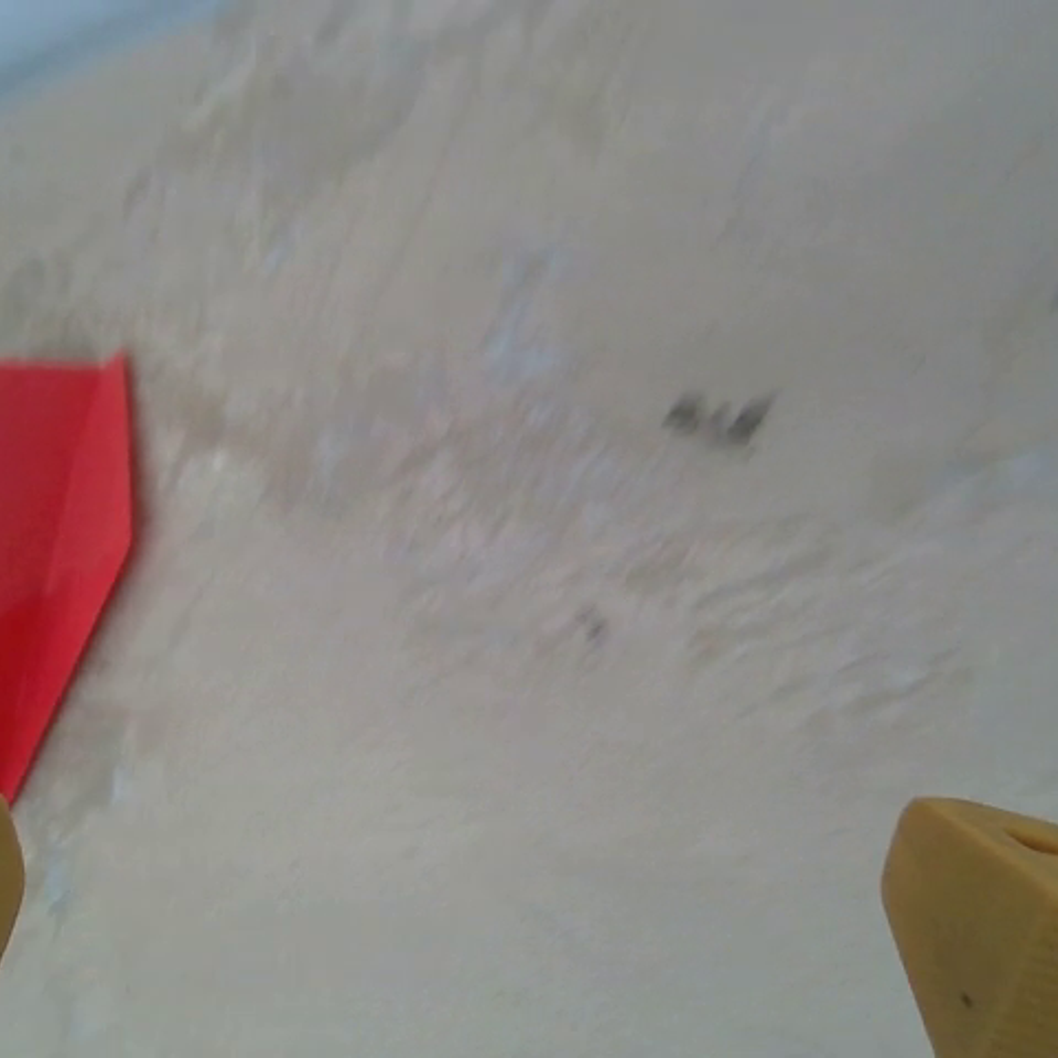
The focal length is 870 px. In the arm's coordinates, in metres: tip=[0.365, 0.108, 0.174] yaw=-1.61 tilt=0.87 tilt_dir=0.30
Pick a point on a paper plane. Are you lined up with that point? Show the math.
Paper plane: pixel (12, 554)
Going straight down, the gripper lands at: (680, 830)
Offset right in the image ≈ -0.244 m
Offset up in the image ≈ 0.103 m
Image right, in the arm's axes = (cos(yaw), sin(yaw)) = (cos(-1.61), sin(-1.61)) = (-0.039, -0.999)
Image up, in the arm's axes = (-sin(yaw), cos(yaw)) = (0.999, -0.039)
Move = offset right × image right + offset up × image up = -0.244 × (-0.039, -0.999) + 0.103 × (0.999, -0.039) = (0.112, 0.240) m
Target = tip + move = (0.365, 0.108) + (0.112, 0.240) = (0.477, 0.348) m
Distance to move = √(0.112² + 0.240²) = 0.265 m
Lined up (within 0.02 m)? 0.265 ≥ 0.02, so no
